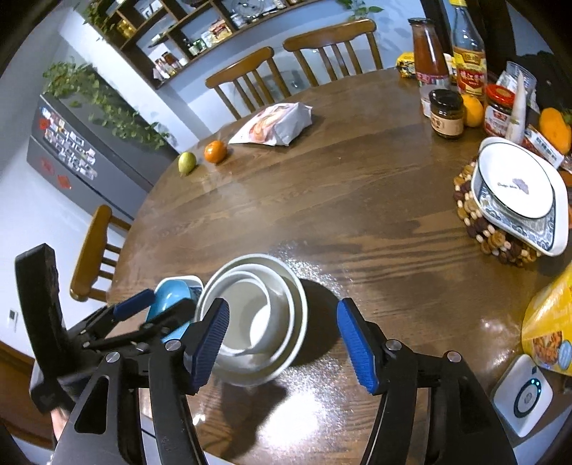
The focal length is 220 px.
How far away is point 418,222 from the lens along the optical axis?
0.756 ft

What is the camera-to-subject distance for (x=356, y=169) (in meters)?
0.313

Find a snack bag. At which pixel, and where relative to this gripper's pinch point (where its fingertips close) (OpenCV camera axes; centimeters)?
(275, 125), offset (-1.7, -26.5, 25.0)

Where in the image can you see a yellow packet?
[547,322]

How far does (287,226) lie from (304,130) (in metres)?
0.245

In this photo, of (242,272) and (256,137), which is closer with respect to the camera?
(242,272)

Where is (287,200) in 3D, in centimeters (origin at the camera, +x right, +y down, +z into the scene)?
(0.5, -7.1, 34.8)

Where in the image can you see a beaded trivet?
(493,236)

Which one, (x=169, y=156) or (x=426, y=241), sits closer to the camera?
(x=426, y=241)

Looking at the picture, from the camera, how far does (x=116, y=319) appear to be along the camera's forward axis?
16.7cm

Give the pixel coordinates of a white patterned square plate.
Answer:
(541, 233)

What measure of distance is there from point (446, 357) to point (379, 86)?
586 millimetres

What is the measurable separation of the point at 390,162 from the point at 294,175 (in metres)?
0.163

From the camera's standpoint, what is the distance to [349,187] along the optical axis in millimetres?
304

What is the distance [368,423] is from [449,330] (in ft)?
0.404

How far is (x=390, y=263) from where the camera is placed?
0.746 feet

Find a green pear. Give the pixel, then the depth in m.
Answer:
(187,163), 0.566 m

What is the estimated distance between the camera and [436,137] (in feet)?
0.879

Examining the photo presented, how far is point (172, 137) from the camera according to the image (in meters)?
1.339

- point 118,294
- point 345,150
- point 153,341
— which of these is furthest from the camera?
point 118,294

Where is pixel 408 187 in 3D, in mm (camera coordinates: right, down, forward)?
(169, -78, 257)

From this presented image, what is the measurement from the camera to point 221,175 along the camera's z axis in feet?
1.616
